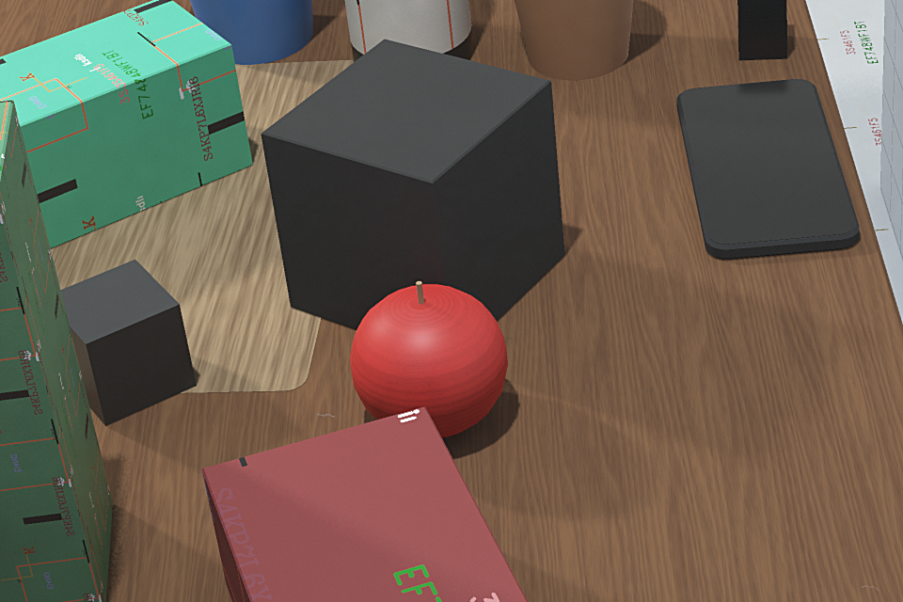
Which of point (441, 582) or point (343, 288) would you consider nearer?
point (441, 582)

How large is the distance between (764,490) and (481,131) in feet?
0.654

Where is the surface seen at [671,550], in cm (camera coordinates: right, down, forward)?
(8.7, 9.9, 84.8)

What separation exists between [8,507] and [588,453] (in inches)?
9.54

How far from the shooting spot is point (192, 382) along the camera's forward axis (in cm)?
96.3

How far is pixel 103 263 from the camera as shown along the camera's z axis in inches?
41.47

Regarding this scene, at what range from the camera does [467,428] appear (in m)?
0.907

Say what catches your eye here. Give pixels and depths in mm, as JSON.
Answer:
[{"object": "block", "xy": [127, 341], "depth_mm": 933}]

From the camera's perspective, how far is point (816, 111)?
3.576 ft

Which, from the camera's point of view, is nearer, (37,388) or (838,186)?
(37,388)

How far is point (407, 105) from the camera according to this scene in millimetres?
958

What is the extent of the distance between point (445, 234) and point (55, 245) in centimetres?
24.2

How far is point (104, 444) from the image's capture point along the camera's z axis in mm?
937

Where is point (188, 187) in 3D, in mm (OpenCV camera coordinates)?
(-135, -58, 1098)

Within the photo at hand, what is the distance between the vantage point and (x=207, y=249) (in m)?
1.055

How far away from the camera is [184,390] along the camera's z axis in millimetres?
963

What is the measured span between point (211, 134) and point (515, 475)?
0.293 meters

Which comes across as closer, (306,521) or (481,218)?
(306,521)
